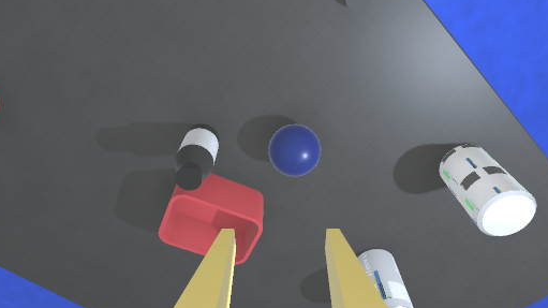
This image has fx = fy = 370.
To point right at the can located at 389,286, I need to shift 0.159 m to the right and 0.300 m down.
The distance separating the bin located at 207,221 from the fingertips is 0.416 m.
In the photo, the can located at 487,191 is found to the right of the gripper.
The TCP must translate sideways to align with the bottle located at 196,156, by 0.095 m to the left.
